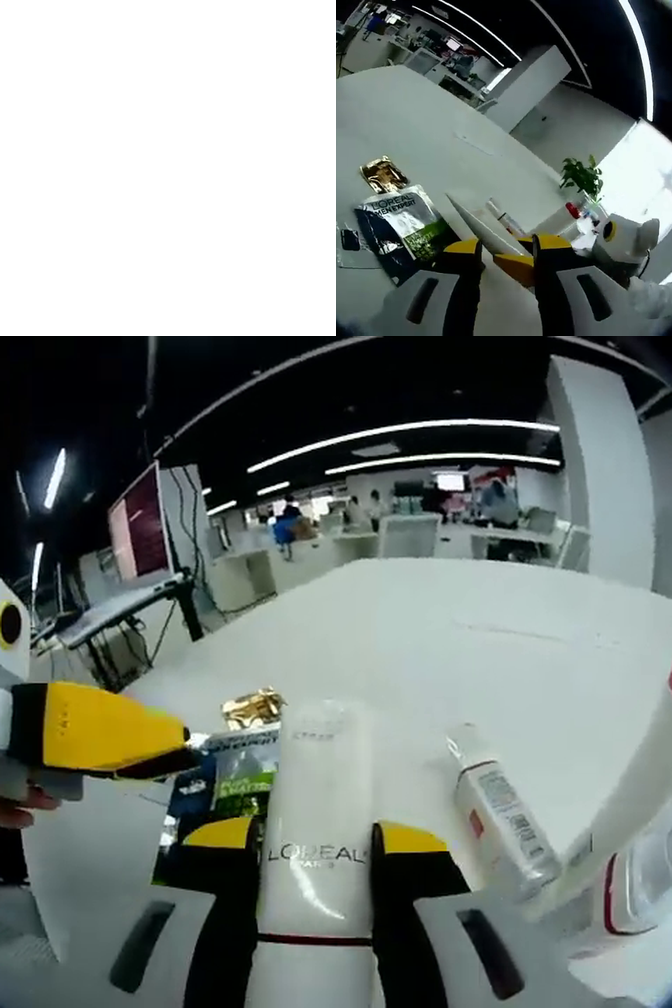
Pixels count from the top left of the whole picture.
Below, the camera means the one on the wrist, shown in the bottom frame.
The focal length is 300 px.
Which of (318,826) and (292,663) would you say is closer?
(318,826)

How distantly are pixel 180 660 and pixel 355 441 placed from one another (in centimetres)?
516.7

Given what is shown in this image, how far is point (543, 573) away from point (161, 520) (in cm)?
96.4

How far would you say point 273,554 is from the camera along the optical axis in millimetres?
2935

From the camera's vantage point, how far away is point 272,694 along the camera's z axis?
0.318 m

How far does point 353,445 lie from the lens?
3.948 metres

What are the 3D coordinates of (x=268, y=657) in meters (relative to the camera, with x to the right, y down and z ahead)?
(-0.095, -0.021, 0.410)

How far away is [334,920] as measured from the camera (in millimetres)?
67

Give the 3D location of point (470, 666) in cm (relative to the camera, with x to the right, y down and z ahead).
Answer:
(15.0, -0.8, 30.8)

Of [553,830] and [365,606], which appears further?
[365,606]

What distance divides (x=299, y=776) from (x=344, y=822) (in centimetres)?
2.7

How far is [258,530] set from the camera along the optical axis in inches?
119.41

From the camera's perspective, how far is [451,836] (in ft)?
0.479

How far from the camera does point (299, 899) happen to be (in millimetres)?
72

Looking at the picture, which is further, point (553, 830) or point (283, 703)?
point (283, 703)

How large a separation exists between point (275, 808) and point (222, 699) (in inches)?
9.96

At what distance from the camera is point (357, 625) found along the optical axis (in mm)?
462
